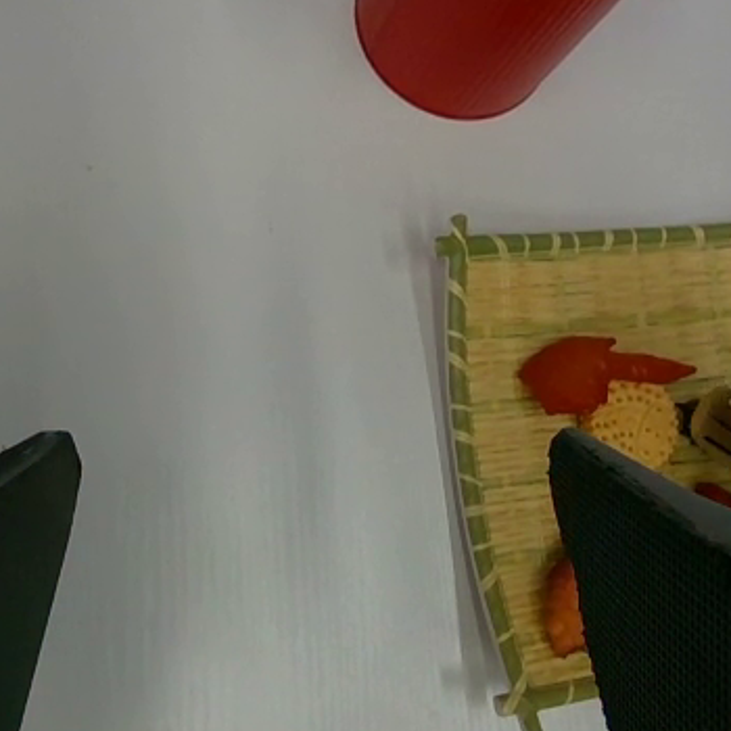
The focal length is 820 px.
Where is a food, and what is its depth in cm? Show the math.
Pixel: (562, 615)
Edges: (554, 564), (568, 655)
Size in the image = √((568 - 554)² + (655 - 564)²) = 92 px
True size ≈ 3.8 cm
Distance = focal length · true size / size in the image = 820 · 3.8 / 92 = 33.9 cm
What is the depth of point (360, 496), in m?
0.360
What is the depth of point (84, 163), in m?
0.366
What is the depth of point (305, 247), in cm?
37.7
